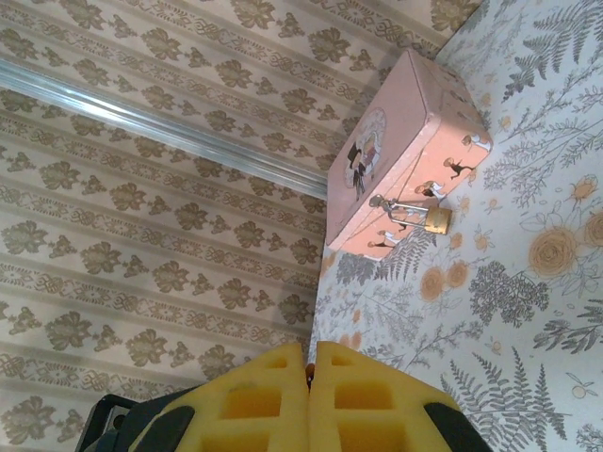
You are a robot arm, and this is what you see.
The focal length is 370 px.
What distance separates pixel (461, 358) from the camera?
349 mm.

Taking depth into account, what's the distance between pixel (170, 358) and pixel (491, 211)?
606 mm.

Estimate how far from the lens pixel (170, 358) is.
689 mm.

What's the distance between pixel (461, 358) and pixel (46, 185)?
790 mm.

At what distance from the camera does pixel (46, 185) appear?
725 mm.

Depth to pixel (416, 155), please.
401 mm.

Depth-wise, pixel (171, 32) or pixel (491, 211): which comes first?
Pixel (491, 211).

